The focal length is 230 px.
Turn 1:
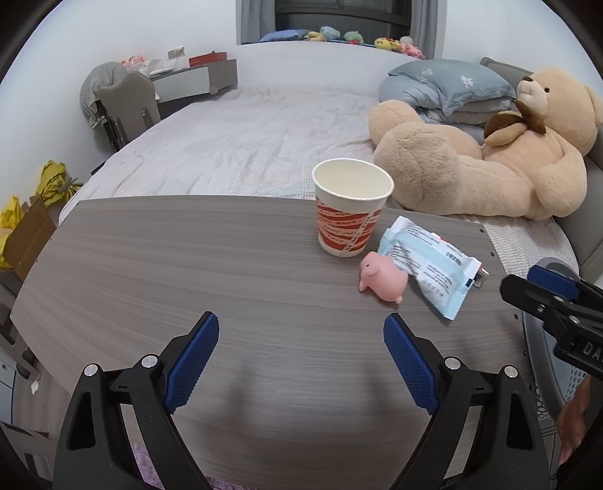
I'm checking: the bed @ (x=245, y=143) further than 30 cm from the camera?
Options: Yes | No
Yes
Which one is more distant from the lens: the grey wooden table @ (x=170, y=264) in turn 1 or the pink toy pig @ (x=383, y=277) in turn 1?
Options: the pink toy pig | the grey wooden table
the grey wooden table
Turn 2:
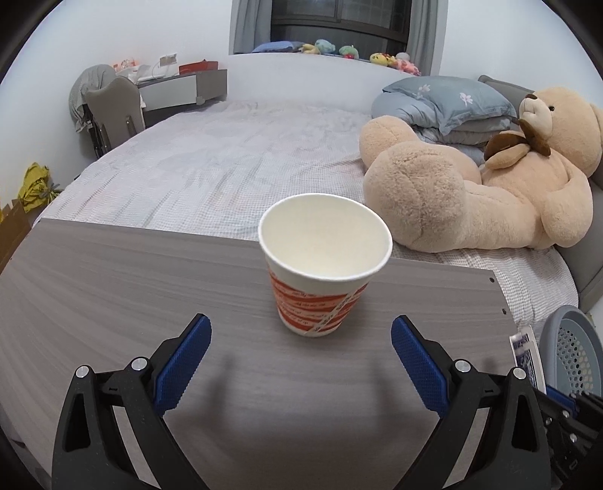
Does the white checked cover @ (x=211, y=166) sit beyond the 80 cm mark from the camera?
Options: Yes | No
No
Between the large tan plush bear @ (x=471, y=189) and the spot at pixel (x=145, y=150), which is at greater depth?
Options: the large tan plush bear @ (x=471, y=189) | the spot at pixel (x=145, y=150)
the spot at pixel (x=145, y=150)
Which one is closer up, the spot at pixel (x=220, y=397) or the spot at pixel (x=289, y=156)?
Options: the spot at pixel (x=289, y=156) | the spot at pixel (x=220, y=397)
the spot at pixel (x=220, y=397)
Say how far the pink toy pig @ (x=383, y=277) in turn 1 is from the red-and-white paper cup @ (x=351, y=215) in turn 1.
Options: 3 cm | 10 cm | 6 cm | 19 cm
6 cm
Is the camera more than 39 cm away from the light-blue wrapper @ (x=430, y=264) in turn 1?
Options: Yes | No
No
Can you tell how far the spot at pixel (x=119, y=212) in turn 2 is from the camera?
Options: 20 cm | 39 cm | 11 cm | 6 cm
39 cm
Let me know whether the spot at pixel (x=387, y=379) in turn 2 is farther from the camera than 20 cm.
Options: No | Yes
No
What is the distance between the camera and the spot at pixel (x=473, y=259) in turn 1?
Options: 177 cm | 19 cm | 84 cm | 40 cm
19 cm
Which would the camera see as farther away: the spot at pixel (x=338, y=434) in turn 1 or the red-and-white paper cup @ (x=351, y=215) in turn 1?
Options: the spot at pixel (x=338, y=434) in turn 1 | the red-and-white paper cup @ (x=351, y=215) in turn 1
the red-and-white paper cup @ (x=351, y=215) in turn 1
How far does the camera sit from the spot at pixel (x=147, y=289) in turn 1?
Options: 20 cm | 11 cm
20 cm
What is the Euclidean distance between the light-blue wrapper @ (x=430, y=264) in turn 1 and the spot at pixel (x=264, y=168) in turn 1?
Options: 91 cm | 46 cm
46 cm
